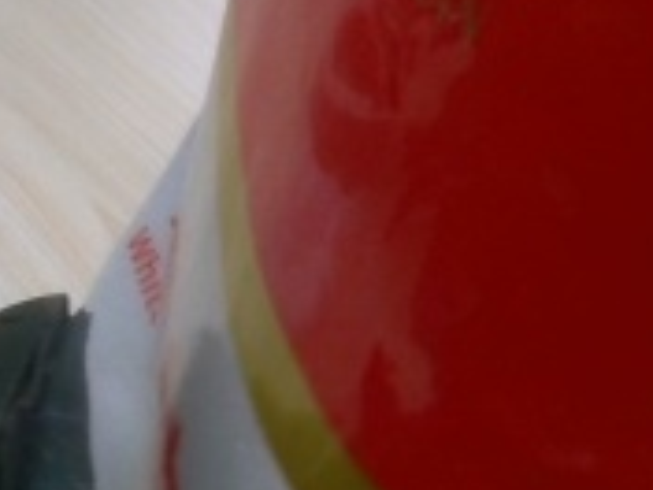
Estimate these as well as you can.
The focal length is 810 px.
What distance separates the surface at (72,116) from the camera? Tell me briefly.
313 mm.

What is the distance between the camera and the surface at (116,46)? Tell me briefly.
That's 372 mm.

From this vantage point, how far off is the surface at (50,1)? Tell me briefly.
Roughly 376 mm.

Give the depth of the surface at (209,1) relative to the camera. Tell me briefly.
Looks like 456 mm.

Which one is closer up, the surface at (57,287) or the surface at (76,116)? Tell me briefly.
The surface at (57,287) is closer.

